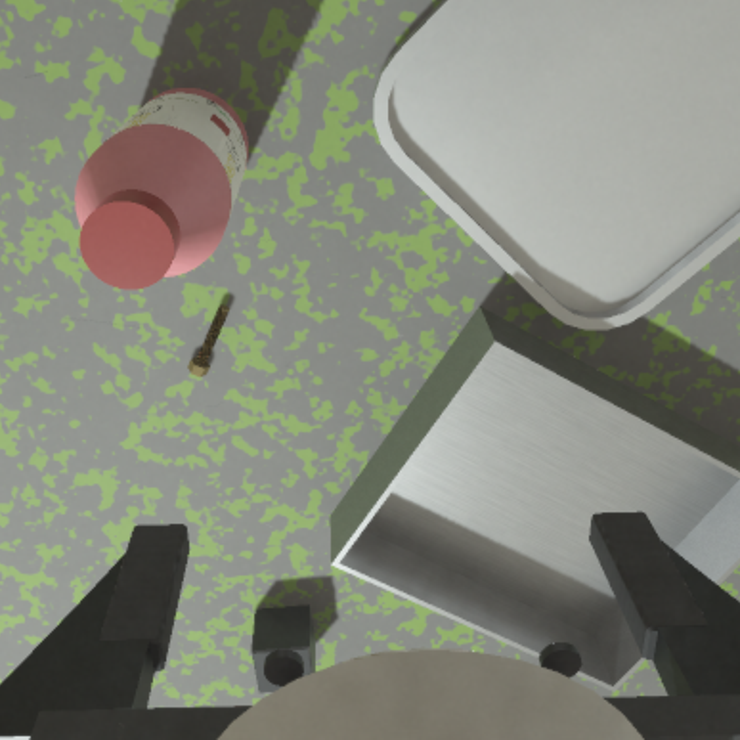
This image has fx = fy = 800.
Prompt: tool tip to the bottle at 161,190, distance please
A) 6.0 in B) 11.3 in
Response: A

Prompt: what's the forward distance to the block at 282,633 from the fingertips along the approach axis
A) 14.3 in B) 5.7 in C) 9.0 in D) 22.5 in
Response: C

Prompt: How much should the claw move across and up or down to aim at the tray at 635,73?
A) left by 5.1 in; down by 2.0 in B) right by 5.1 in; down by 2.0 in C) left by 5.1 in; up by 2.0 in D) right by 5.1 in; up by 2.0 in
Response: D

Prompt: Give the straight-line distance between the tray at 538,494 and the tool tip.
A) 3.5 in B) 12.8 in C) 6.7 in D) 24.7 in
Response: B

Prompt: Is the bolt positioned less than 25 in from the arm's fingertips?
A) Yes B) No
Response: A

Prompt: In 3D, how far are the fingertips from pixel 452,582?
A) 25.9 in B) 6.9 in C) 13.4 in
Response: C

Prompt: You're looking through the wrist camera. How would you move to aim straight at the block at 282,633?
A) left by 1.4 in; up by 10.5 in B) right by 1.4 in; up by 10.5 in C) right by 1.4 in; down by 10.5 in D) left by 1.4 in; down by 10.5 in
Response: D

